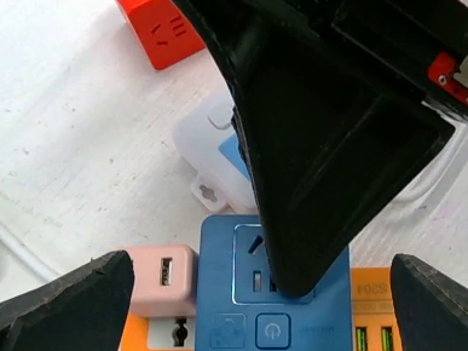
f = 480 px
**Question:** Quick question: the blue cube plug at column 275, row 316 or the pink USB adapter at column 162, row 277, which is closer to the gripper's fingertips?
A: the blue cube plug
B: the pink USB adapter
**Answer:** A

**Question:** State which side of the image the orange power strip at column 382, row 343 should be moved toward to align with the gripper.
A: right
B: left
**Answer:** B

**Question:** Which direction on screen, down or up, brings the orange power strip at column 382, row 343 to the pink USB adapter at column 162, row 277?
A: down
B: up
**Answer:** B

